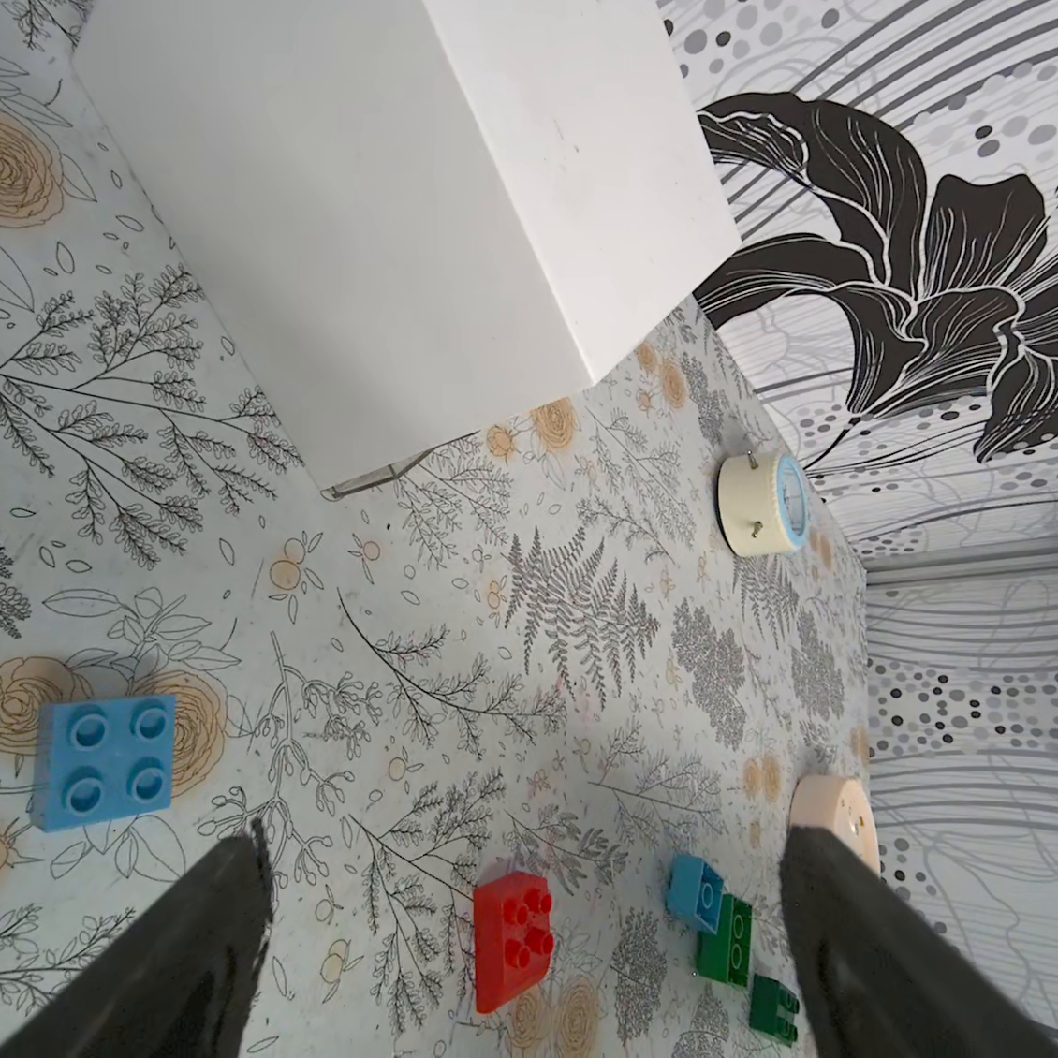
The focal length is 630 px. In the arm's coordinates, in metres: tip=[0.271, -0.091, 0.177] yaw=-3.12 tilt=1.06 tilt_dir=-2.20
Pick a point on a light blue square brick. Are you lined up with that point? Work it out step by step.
Light blue square brick: at (106, 761)
Spot straight below the gripper: (156, 785)
Gap right in the picture ~ -0.013 m
Gap up in the picture ~ 0.007 m
Picture right, in the arm's axes = (cos(yaw), sin(yaw)) = (cos(-3.12), sin(-3.12)) = (-1.000, -0.022)
Picture up, in the arm's axes = (-sin(yaw), cos(yaw)) = (0.022, -1.000)
Move = gap right * picture right + gap up * picture up = -0.013 * (-1.000, -0.022) + 0.007 * (0.022, -1.000) = (0.013, -0.007) m
Goal = tip + move = (0.271, -0.091) + (0.013, -0.007) = (0.284, -0.098) m
Distance to move = sqrt(0.013**2 + (-0.007)**2) = 0.015 m
Lined up (within 0.02 m)? 0.015 < 0.02, so yes
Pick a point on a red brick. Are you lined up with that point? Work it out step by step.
Red brick: at (514, 935)
Spot straight below the gripper: (156, 785)
Gap right in the picture ~ 0.164 m
Gap up in the picture ~ -0.072 m
Picture right, in the arm's axes = (cos(yaw), sin(yaw)) = (cos(-3.12), sin(-3.12)) = (-1.000, -0.022)
Picture up, in the arm's axes = (-sin(yaw), cos(yaw)) = (0.022, -1.000)
Move = gap right * picture right + gap up * picture up = 0.164 * (-1.000, -0.022) + (-0.072) * (0.022, -1.000) = (-0.166, 0.068) m
Goal = tip + move = (0.271, -0.091) + (-0.166, 0.068) = (0.105, -0.023) m
Distance to move = sqrt((-0.166)**2 + 0.068**2) = 0.179 m
Lined up (within 0.02 m)? 0.179 >= 0.02, so no
